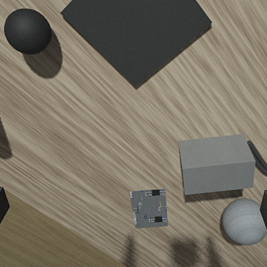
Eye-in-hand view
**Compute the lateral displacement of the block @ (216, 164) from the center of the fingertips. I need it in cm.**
7.6 cm to the right

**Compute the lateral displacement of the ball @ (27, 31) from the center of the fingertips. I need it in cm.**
11.1 cm to the left

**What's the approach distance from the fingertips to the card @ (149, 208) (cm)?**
25.9 cm

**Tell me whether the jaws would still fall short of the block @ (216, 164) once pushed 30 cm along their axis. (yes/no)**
no

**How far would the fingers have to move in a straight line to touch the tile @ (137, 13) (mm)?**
239 mm

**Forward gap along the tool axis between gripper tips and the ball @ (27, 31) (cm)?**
19.8 cm

